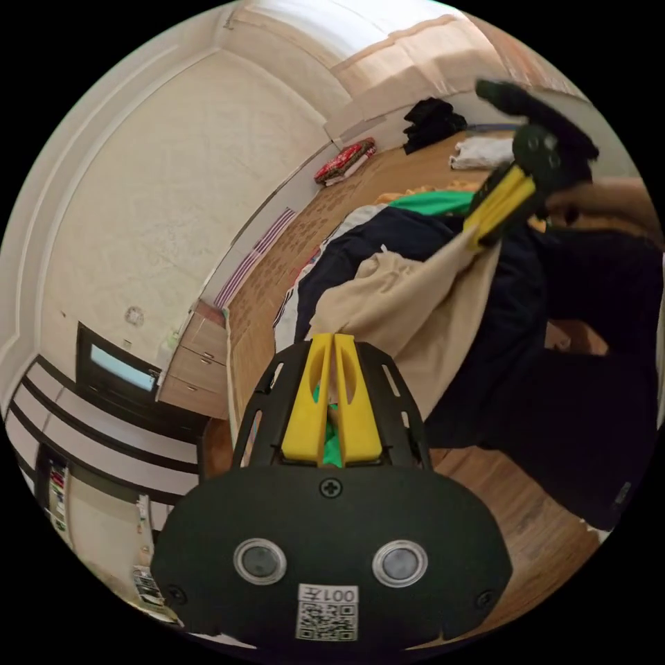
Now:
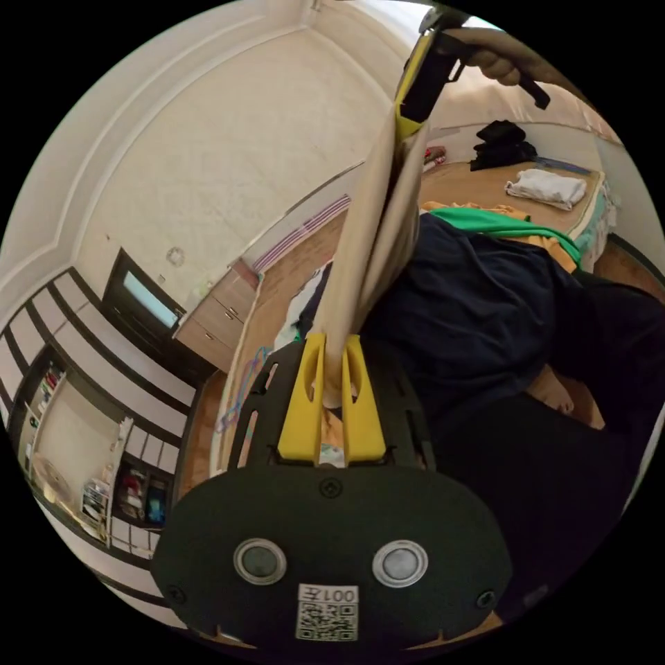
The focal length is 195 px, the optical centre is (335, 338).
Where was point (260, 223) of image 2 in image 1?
[210, 258]
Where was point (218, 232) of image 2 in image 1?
[171, 279]
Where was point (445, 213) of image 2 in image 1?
[405, 202]
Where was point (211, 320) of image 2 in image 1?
[189, 371]
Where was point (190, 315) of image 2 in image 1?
[167, 372]
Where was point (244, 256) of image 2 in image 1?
[202, 296]
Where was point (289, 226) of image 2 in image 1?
[240, 253]
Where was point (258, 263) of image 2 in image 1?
[218, 299]
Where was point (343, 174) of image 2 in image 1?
[280, 188]
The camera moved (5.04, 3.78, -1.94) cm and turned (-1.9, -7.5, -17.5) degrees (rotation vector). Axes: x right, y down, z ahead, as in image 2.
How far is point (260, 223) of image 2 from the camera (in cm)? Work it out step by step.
Match in image 1: (210, 258)
Lens distortion: too large to triangulate
Depth by eye ≈ 161.4 cm
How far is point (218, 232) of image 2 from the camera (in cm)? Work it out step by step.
Match in image 1: (171, 279)
Lens distortion: too large to triangulate
Depth by eye ≈ 154.9 cm
